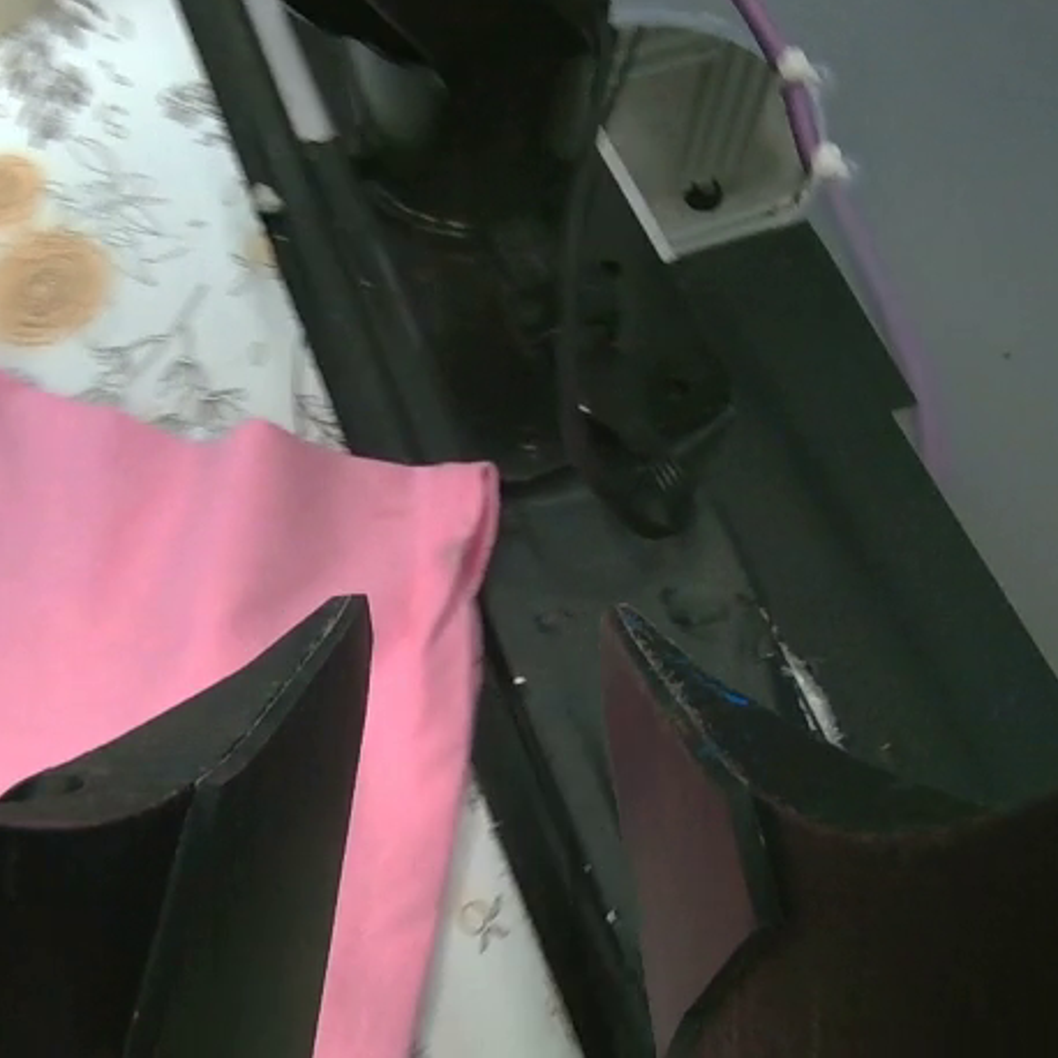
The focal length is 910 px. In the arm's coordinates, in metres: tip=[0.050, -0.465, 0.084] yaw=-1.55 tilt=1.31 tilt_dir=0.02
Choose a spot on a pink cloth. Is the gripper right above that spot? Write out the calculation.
Pink cloth: pixel (12, 571)
Spot straight below the gripper: (492, 709)
Gap right in the image ~ -0.119 m
Gap up in the image ~ 0.033 m
Image right, in the arm's axes = (cos(yaw), sin(yaw)) = (cos(-1.55), sin(-1.55)) = (0.021, -1.000)
Image up, in the arm's axes = (-sin(yaw), cos(yaw)) = (1.000, 0.021)
Move = gap right * image right + gap up * image up = -0.119 * (0.021, -1.000) + 0.033 * (1.000, 0.021) = (0.031, 0.120) m
New position = tip + move = (0.050, -0.465) + (0.031, 0.120) = (0.081, -0.345) m
Length of the move = sqrt(0.031**2 + 0.120**2) = 0.124 m
Lined up (within 0.02 m)? 0.124 >= 0.02, so no
